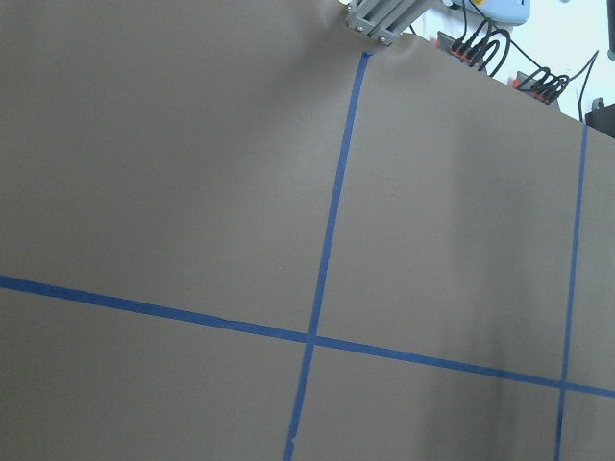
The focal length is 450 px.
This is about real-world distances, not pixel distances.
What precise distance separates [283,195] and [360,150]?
0.379 ft

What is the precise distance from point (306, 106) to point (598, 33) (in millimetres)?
768

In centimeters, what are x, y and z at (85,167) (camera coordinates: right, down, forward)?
(-20.7, -6.1, 41.4)

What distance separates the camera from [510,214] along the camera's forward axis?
2.031 feet

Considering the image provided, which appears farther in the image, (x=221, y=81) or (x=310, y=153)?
(x=310, y=153)

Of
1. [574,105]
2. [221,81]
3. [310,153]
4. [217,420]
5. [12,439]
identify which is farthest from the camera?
[574,105]

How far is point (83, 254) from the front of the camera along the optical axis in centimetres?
40.6

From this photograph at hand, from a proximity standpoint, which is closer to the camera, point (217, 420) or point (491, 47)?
point (217, 420)

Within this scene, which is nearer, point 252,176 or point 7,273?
point 7,273

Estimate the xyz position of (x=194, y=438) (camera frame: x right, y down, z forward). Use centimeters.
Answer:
(-10.8, 19.6, 42.5)

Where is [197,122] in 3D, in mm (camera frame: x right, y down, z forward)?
(-114, -114, 461)

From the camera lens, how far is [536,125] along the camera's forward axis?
2.165 ft

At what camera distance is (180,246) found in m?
0.440

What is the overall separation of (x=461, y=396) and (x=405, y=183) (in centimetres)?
27.2

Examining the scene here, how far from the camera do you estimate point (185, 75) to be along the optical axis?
461mm

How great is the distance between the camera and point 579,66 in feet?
2.870

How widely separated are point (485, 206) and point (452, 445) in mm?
305

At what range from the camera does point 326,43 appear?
531 millimetres

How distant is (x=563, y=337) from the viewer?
0.633 metres

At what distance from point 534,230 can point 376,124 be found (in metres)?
0.285

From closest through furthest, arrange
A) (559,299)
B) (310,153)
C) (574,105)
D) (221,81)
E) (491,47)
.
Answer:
(221,81)
(310,153)
(559,299)
(491,47)
(574,105)

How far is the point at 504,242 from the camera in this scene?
23.98 inches

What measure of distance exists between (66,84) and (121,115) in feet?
0.176
